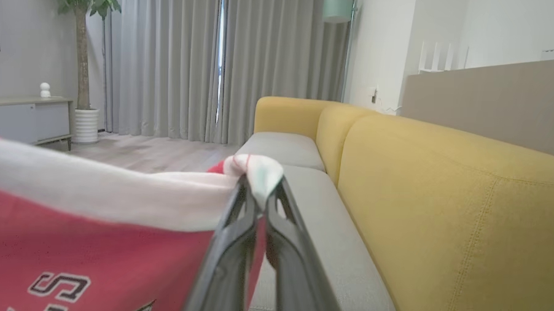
**What's the camera depth reading for the spot at (479, 205) in m? A rough figure will do. Number only.**
0.5

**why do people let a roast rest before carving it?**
resting lets the juices settle back into the meat so it stays moist when cut.

**How far apart are the spot at (479, 205) and point (518, 109) in real space, point to point in m? A rough figure will do. Number only.**
0.5

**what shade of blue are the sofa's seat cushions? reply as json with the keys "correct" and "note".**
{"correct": false, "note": "the seat cushions aren't blue, they're light grey"}

**How far is point (297, 137) from where the picture was taken in m? A rough figure will do. Number only.**
2.5

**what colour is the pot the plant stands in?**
the plant's pot is white.

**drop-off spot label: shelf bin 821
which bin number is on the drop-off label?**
bin 821

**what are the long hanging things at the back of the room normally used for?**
they're curtains, normally used to cover a window and block out light.

